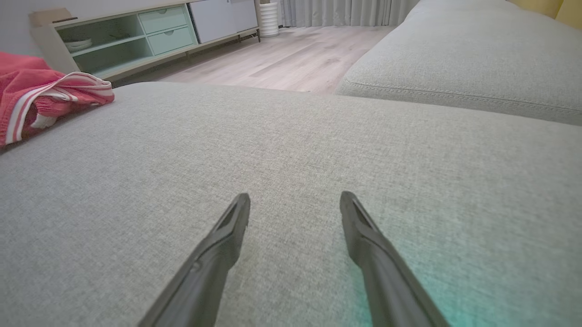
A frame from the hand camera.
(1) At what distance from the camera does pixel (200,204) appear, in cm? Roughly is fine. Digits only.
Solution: 13
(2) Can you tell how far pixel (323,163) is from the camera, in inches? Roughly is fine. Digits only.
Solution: 6
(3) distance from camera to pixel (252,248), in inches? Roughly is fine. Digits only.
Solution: 4
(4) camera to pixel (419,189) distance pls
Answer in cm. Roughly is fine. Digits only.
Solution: 12
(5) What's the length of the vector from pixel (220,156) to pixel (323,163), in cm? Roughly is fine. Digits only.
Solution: 8
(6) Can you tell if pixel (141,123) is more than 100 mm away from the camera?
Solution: yes
